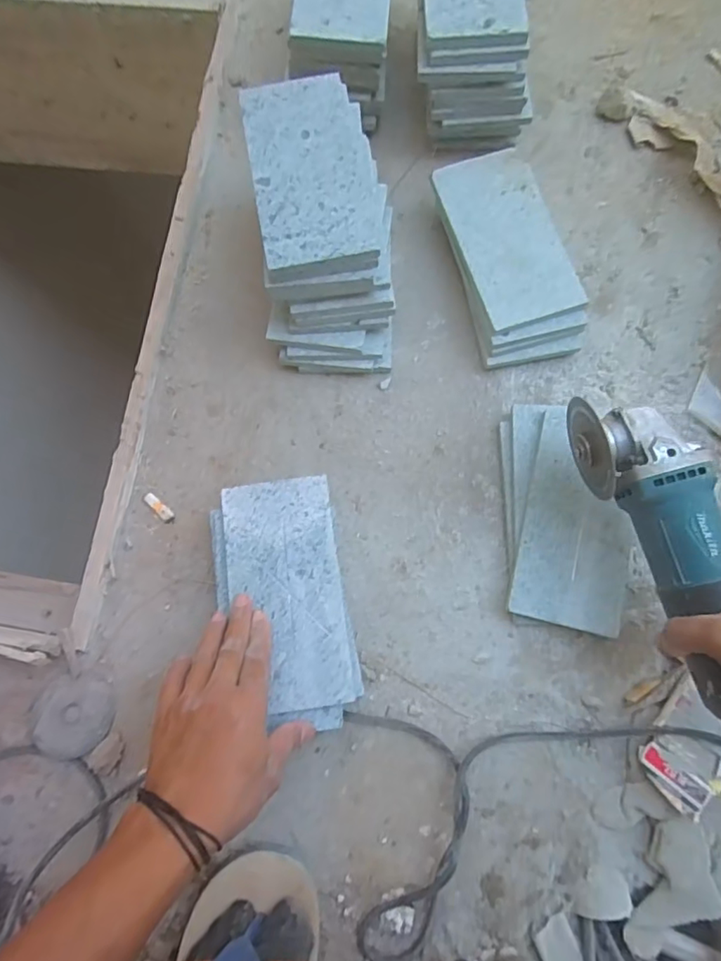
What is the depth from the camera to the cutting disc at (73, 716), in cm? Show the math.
Edge pixels: (69, 674), (69, 760)
Actual size parallel to the image plane ~ 8.0 cm
Size in the image = 760 - 674 = 86 px
Focal length ~ 540 px
Distance = focal length * actual size / size in the image = 540 * 8.0 / 86 = 50.2 cm
